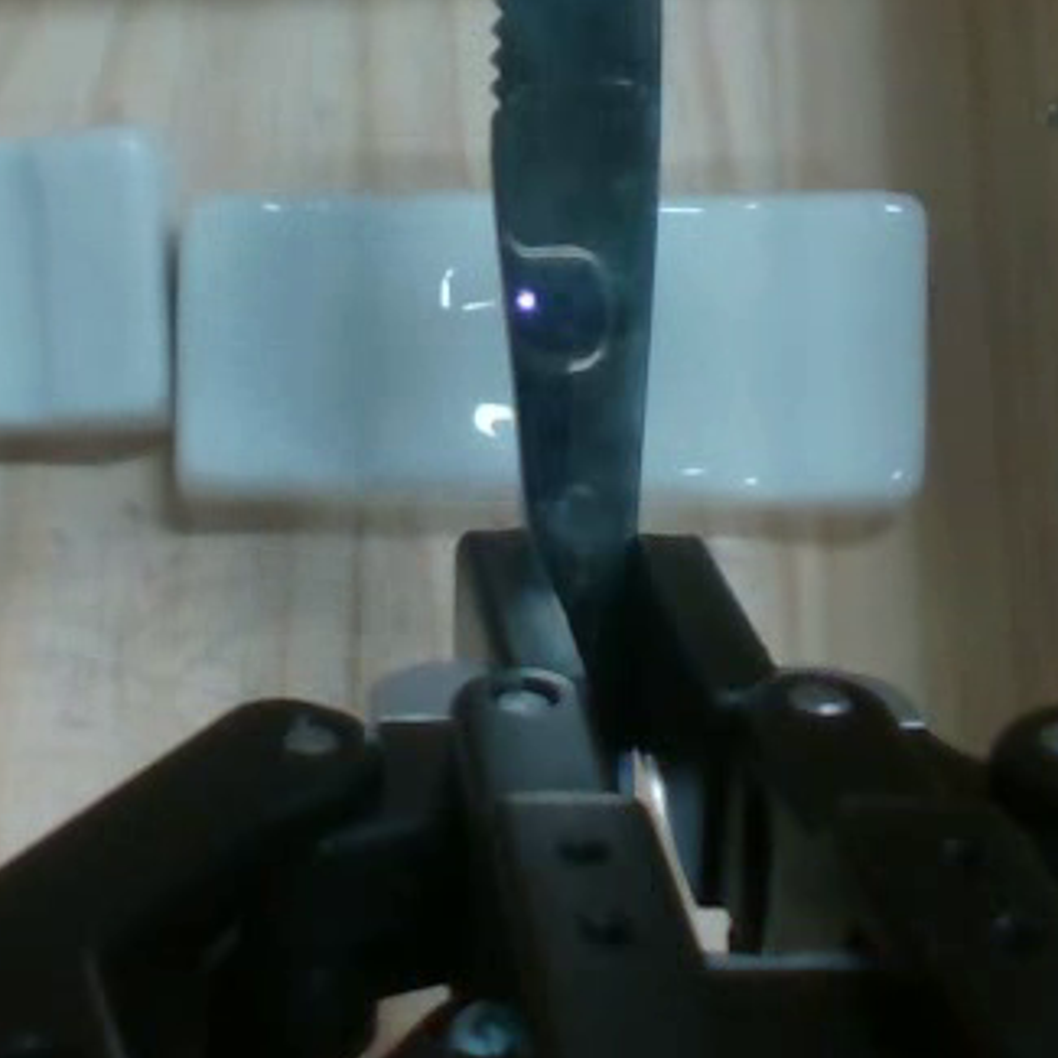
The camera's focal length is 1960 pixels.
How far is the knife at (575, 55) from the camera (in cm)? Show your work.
Real size ≈ 1.4 cm
Opposite edges: (496, 54), (659, 57)
Size in the image = sqrt((659 - 496)^2 + (57 - 54)^2) = 163 px
Depth = focal length * real size / size in the image = 1960 * 1.4 / 163 = 16.8 cm
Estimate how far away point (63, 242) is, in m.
0.294
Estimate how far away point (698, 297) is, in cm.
28.2
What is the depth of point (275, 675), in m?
0.296
